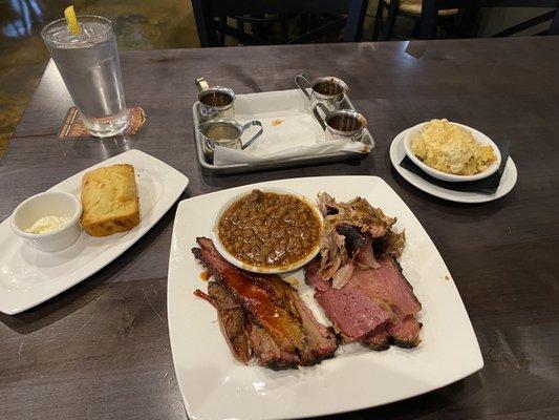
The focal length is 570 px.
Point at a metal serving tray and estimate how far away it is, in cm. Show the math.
Position in the image: (270, 119)
Opposite edges: (194, 131), (366, 129)
Span in pixels = √((366 - 194)² + (131 - 129)²) = 172 px
Physical span ≈ 24.5 cm
Depth = focal length · physical span / span in pixels = 570 · 24.5 / 172 = 81.2 cm
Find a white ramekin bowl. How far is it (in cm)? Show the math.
Position in the image: (257, 268)
Opposite edges: (212, 233), (319, 235)
Span in pixels = √((319 - 212)² + (235 - 233)²) = 107 px
Physical span ≈ 11.2 cm
Depth = focal length · physical span / span in pixels = 570 · 11.2 / 107 = 59.7 cm
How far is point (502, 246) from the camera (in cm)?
64.6
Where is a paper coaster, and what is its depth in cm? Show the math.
Position in the image: (82, 132)
Opposite edges: (60, 129), (145, 120)
Span in pixels = √((145 - 60)² + (129 - 120)²) = 85 px
Physical span ≈ 11.6 cm
Depth = focal length · physical span / span in pixels = 570 · 11.6 / 85 = 77.8 cm
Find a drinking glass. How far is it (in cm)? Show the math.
Position in the image: (90, 71)
Opposite edges: (64, 19), (113, 134)
Span in pixels = √((113 - 64)² + (134 - 19)²) = 125 px
Physical span ≈ 15.9 cm
Depth = focal length · physical span / span in pixels = 570 · 15.9 / 125 = 72.5 cm
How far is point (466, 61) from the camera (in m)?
0.926
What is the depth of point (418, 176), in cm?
69.8
